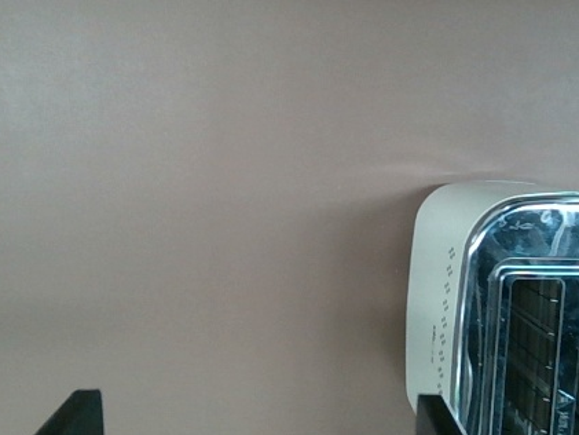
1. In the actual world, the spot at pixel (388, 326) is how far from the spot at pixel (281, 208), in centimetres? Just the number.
16.5
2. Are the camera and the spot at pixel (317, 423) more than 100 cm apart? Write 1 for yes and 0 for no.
0
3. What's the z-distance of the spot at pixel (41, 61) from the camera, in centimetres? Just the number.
51.7
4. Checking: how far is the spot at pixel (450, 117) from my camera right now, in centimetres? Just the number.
52.2
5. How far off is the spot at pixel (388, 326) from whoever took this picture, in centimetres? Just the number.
54.8
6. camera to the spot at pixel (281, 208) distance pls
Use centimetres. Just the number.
53.3
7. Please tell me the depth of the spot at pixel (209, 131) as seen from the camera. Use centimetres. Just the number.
52.4
